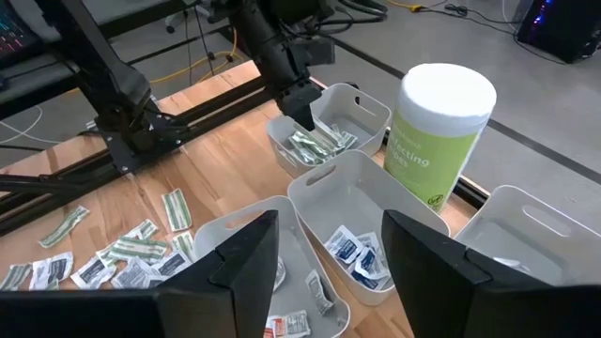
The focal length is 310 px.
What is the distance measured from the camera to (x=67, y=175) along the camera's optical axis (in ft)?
1.801

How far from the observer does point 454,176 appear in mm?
402

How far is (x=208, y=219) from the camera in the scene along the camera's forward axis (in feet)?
1.644

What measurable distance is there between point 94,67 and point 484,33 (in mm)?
2905

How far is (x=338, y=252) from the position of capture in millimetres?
441

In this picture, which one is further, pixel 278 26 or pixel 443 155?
pixel 278 26

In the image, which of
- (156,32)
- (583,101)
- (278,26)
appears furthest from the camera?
(156,32)

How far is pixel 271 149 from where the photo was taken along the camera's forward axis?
1.961 ft

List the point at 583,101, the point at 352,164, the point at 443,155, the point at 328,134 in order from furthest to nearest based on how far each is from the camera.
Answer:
the point at 583,101 → the point at 328,134 → the point at 352,164 → the point at 443,155

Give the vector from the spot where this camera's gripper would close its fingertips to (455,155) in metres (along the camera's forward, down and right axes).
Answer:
(0.252, -0.034, 0.168)

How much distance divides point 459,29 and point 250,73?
8.197ft

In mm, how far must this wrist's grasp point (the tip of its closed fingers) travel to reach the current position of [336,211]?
390

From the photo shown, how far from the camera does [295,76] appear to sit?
41.9 cm

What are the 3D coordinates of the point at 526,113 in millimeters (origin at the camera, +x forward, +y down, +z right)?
(1843, -341, 1348)

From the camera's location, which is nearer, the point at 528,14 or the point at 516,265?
the point at 516,265

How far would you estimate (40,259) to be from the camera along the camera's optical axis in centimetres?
46.6

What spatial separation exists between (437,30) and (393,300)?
2.758 meters

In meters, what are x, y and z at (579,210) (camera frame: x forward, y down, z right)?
(1.388, 0.195, 1.263)

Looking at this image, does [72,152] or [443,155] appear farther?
[72,152]

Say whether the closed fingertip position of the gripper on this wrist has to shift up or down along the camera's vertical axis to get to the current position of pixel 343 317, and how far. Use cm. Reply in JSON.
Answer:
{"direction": "down", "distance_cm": 15.1}

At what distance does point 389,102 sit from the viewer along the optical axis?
1985 millimetres

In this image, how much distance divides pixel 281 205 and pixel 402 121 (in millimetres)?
197

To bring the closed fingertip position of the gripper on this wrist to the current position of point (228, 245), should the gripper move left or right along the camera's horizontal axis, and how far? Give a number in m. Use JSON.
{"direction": "left", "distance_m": 0.030}

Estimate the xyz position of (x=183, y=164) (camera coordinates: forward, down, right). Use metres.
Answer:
(0.584, -0.008, -0.236)

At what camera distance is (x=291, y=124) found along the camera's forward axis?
56.6 cm

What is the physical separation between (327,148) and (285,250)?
0.195 m

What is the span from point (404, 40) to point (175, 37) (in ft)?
6.701
